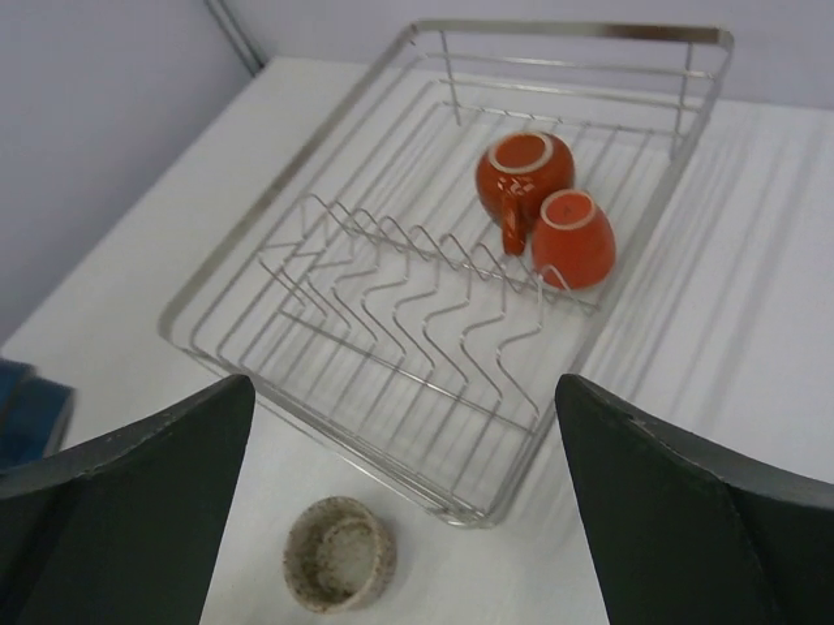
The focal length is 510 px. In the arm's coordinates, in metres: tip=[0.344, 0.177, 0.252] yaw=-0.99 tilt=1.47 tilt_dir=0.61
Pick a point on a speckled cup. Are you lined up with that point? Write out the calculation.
Speckled cup: pixel (340, 552)
Where the gripper would land if it went straight down: (514, 540)
Error right in the image ~ -0.126 m
Error up in the image ~ -0.002 m
Image right, in the arm's axes = (cos(yaw), sin(yaw)) = (cos(-0.99), sin(-0.99)) = (0.549, -0.836)
Image up, in the arm's axes = (-sin(yaw), cos(yaw)) = (0.836, 0.549)
Move = error right * image right + error up * image up = -0.126 * (0.549, -0.836) + (-0.002) * (0.836, 0.549) = (-0.071, 0.104) m
Goal = tip + move = (0.344, 0.177) + (-0.071, 0.104) = (0.273, 0.281) m
Distance to move = sqrt((-0.071)**2 + 0.104**2) = 0.126 m
Lined up (within 0.02 m)? 0.126 >= 0.02, so no
